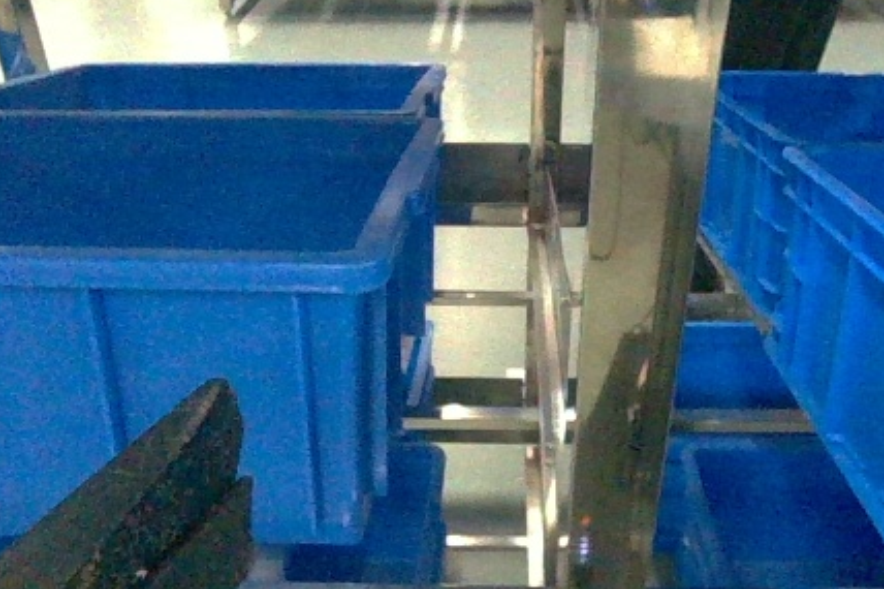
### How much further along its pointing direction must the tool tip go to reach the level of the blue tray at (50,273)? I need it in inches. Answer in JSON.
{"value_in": 9.6}

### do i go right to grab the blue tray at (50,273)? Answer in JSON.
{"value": false}

